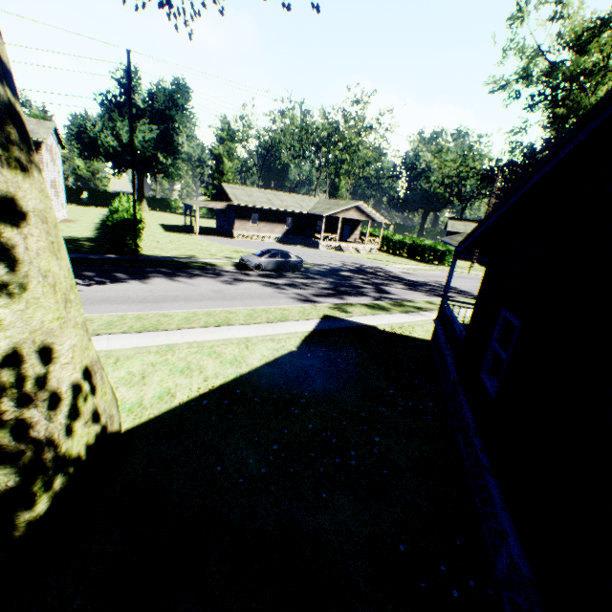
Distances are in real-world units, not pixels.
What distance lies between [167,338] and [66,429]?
6.07 meters

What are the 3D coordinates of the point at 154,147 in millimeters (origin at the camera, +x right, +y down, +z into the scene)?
(-27428, -28639, 55375)

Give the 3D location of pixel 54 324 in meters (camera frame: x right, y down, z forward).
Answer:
(-3.77, 0.28, 4.60)

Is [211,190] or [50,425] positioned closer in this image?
[50,425]

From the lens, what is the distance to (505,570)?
4.44m

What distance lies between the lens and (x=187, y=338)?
10828 mm

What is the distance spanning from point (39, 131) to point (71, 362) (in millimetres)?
37407

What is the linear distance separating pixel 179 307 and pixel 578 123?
13.9 metres

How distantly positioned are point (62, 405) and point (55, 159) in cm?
4260

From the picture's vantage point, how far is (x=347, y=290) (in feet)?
69.4

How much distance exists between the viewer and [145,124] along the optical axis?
178 ft

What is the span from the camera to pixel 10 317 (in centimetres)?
399

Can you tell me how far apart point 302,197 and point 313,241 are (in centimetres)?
939

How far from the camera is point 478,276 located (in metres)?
35.4

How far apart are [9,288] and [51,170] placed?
38863 mm

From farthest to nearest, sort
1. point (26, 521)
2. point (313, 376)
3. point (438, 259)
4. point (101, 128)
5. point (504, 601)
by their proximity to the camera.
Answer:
point (101, 128) → point (438, 259) → point (313, 376) → point (504, 601) → point (26, 521)

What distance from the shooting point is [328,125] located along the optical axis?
62781 mm

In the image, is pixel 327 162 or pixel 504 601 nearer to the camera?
pixel 504 601

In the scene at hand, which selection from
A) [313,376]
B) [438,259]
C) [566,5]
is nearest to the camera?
[313,376]

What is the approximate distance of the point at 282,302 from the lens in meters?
16.6

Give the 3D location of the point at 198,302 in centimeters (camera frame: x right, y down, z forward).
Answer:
(-524, -16, 1490)

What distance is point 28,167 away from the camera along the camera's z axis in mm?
4211

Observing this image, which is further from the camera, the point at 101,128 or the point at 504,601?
the point at 101,128
